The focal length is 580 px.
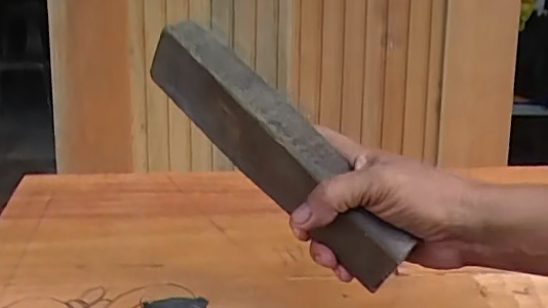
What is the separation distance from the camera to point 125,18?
3.364ft

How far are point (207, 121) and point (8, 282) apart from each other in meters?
0.231

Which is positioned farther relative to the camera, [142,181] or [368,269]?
[142,181]

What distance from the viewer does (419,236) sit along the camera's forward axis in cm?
39.6

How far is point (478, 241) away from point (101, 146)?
870 mm

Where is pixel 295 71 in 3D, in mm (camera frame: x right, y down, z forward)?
(41, -161, 1125)

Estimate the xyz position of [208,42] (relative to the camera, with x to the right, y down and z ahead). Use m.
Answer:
(-0.051, -0.087, 0.453)

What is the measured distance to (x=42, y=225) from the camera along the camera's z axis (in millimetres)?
580

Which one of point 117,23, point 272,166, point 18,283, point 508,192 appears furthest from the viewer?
point 117,23

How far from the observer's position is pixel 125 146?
1112 mm

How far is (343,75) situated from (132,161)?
45.4cm

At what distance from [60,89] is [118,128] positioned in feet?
0.416

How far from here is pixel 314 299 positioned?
49.8cm

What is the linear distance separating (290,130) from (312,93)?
0.775 meters

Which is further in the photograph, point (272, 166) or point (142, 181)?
point (142, 181)

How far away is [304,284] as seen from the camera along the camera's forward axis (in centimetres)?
51.4

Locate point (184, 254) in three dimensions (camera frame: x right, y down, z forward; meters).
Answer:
(-0.085, 0.095, 0.548)

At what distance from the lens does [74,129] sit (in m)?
1.105

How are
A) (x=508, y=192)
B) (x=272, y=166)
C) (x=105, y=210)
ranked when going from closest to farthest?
(x=508, y=192) < (x=272, y=166) < (x=105, y=210)

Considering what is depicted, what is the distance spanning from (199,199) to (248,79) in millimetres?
216

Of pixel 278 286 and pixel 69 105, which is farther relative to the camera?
pixel 69 105

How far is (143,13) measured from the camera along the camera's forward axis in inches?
41.13

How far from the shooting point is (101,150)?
111.6 centimetres
